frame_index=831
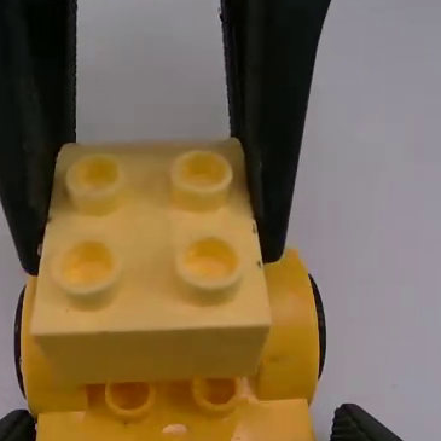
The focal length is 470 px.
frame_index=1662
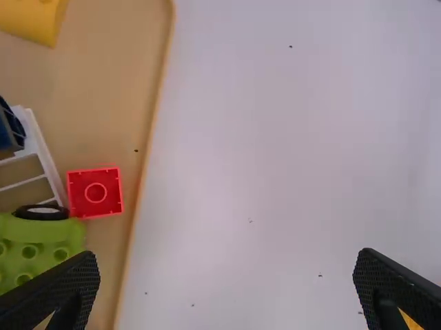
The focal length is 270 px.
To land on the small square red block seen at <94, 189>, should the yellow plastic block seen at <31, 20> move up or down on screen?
down

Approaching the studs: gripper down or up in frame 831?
up

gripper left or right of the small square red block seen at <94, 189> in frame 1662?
right

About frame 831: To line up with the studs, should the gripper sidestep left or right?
left

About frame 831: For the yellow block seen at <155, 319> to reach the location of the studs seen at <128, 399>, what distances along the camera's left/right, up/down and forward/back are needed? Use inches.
0.2 in to the left, 0.7 in down, 0.8 in forward

